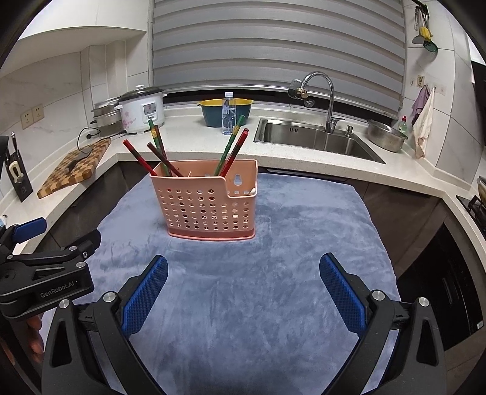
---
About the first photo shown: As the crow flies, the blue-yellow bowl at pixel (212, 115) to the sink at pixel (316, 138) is 59cm.
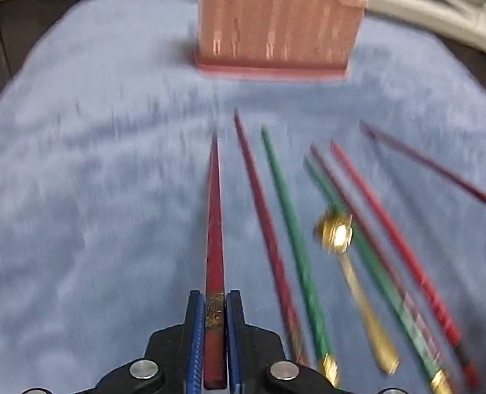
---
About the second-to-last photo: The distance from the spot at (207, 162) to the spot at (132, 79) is 121cm.
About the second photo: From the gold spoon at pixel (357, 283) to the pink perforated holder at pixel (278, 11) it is 27cm.
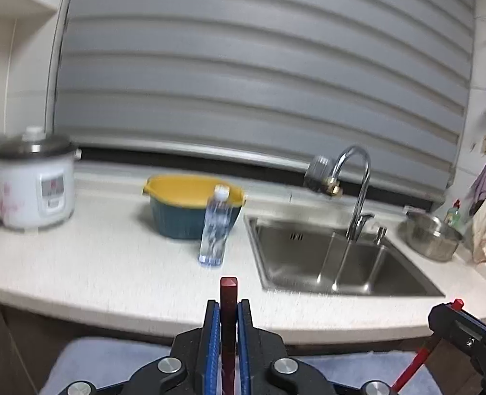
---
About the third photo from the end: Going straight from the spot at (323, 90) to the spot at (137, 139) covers 106cm.
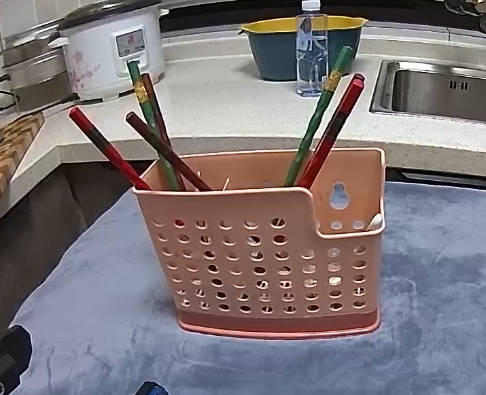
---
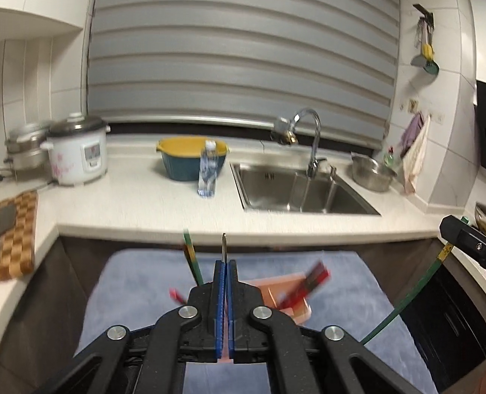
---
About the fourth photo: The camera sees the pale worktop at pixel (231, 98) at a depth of 81cm.
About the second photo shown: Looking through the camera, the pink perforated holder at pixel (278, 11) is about 33cm away.
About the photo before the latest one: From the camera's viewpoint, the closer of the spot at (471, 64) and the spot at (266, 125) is the spot at (266, 125).
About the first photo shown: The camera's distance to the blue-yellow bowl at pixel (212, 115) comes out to 79cm.
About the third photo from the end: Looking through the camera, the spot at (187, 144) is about 100cm away.
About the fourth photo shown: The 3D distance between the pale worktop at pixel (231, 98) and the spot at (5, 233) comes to 48cm.
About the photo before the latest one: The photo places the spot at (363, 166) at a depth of 32cm.
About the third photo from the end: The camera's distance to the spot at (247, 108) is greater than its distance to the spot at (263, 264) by 28cm.
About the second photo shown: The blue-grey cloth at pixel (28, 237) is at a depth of 21cm.
